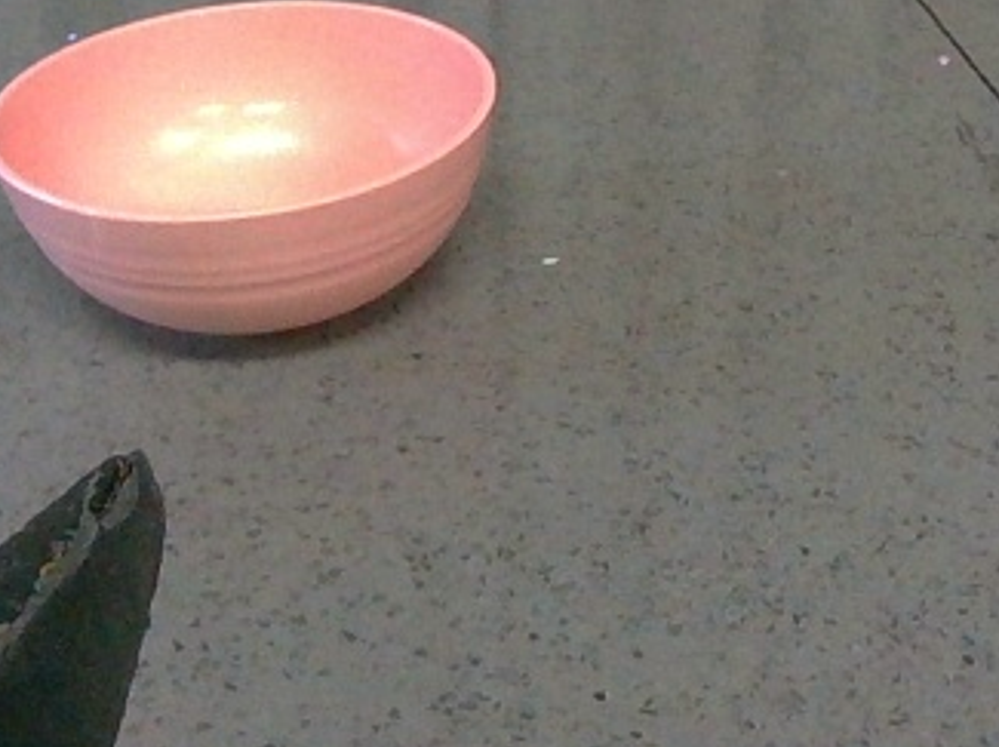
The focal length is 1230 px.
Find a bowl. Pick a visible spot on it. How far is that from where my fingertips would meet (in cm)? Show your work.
Where the fingertips would meet: pixel (617, 480), depth ≈ 10.0 cm
Bowl: pixel (250, 167), depth ≈ 39.3 cm
Ahead = object depth - fingertip depth = 39.3 - 10.0 = 29.3 cm
Right of the fingertips ≈ -9.4 cm
Down from the fingertips ≈ -3.5 cm
Straight-line distance = √(ahead² + right² + down²) = √(29.3² + (-9.4)² + (-3.5)²) = 31.0 cm
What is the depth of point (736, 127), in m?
0.431
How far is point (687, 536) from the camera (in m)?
0.262
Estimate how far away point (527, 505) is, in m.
0.271
